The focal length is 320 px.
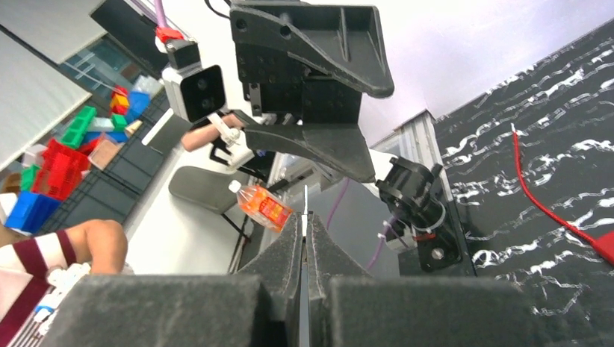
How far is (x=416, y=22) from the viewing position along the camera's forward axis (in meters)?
0.658

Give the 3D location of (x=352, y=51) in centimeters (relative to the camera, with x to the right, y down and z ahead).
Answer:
(2.9, -7.7, 20.4)

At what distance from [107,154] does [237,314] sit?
2.584 metres

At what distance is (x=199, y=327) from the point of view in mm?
31

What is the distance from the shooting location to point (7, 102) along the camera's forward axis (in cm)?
221.0

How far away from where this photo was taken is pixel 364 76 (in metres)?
0.186

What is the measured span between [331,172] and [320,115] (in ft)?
2.117

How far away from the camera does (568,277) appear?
391mm

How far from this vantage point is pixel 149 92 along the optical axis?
2838 mm

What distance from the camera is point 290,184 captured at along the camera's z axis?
110.6 cm

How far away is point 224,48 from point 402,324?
765 mm

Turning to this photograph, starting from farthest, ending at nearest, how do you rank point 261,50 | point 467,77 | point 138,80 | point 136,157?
point 138,80 > point 136,157 > point 467,77 > point 261,50

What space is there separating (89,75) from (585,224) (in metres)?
3.248

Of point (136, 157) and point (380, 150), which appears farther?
point (136, 157)

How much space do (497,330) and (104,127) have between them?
9.320ft

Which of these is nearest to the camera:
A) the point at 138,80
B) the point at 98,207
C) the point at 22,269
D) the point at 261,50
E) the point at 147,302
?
the point at 147,302

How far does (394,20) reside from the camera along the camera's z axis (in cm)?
66.1

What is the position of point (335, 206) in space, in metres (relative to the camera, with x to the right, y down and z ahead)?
(0.072, 0.084, 0.832)

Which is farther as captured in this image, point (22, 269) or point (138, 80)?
point (138, 80)

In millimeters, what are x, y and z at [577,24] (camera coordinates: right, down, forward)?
(514, -282, 606)

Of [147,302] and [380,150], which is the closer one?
[147,302]

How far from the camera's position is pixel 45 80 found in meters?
2.443

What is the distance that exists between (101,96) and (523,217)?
9.985 feet
